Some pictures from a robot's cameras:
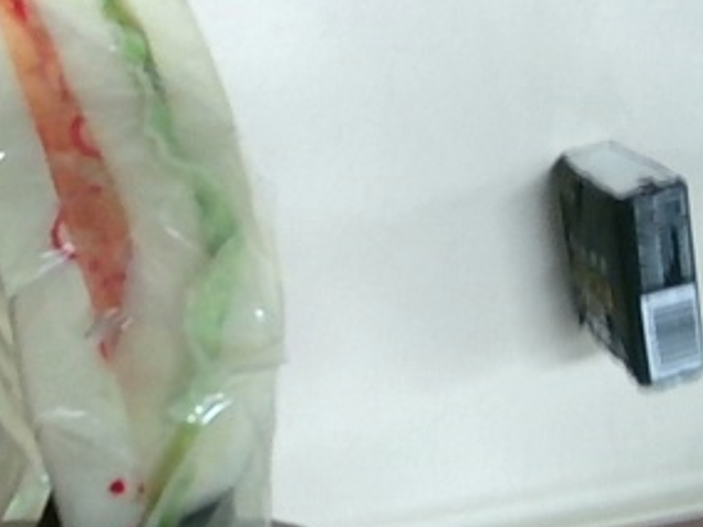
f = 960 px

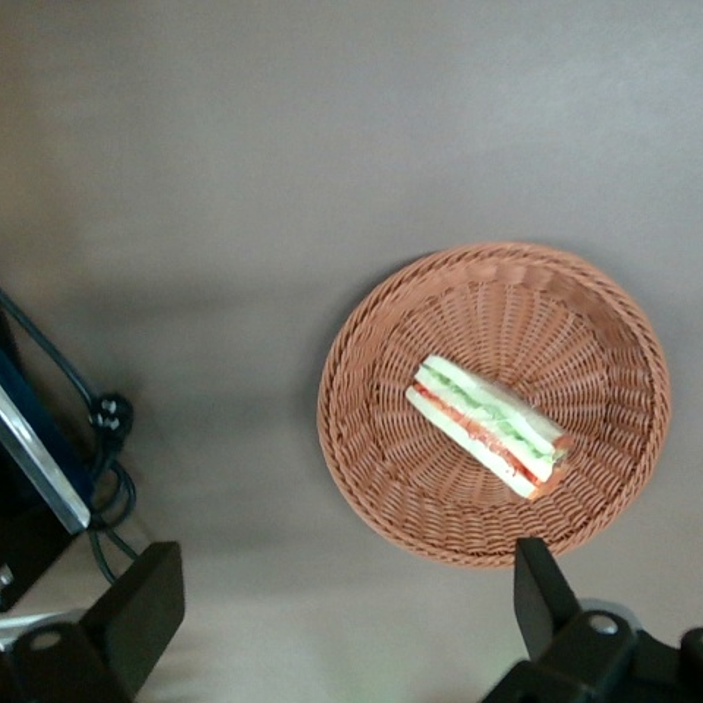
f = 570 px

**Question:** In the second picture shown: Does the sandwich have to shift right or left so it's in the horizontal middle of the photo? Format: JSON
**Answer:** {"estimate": "left"}

